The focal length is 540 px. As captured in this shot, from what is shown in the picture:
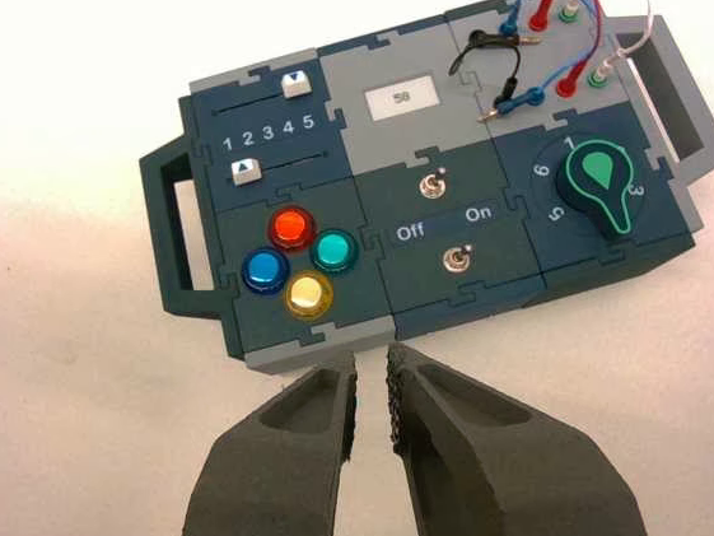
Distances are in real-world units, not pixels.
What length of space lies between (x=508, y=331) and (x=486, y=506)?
0.363 meters

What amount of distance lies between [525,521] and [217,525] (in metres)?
0.040

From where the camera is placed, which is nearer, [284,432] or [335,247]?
[284,432]

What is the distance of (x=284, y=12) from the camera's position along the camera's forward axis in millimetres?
512

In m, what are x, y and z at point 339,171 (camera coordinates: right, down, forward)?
(-0.013, -0.067, 0.376)

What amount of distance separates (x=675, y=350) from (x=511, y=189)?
185mm

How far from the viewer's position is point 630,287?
0.426m

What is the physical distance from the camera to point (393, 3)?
507 mm

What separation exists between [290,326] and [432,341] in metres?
0.127

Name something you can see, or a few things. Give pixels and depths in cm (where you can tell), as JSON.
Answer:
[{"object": "coloured wires", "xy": [539, 21]}, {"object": "bottom switch", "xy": [456, 261], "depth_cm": 35.3}, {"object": "green knob", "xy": [598, 185], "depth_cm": 33.8}, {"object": "twin toggle", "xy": [430, 187], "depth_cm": 36.7}]

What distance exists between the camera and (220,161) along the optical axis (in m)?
0.384

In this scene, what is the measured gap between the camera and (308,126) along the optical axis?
38.6 centimetres

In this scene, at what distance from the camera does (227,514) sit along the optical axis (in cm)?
6.9

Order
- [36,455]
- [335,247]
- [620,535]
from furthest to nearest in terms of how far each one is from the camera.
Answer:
[36,455]
[335,247]
[620,535]

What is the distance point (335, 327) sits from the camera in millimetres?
348

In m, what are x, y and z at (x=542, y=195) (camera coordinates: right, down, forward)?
(0.122, -0.048, 0.361)

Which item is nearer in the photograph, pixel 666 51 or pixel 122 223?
pixel 666 51

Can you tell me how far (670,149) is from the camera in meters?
0.377
